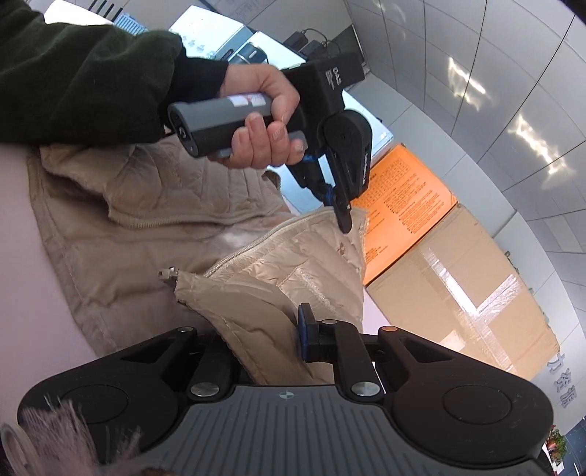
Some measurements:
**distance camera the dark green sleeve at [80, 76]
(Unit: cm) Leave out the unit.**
10.5

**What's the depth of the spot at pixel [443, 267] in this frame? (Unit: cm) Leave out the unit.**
47.7

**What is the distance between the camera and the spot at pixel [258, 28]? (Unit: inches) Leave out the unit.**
89.7

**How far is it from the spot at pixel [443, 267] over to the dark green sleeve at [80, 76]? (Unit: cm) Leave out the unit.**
59.4

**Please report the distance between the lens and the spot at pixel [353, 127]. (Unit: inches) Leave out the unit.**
8.2

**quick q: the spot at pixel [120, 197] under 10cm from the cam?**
No.

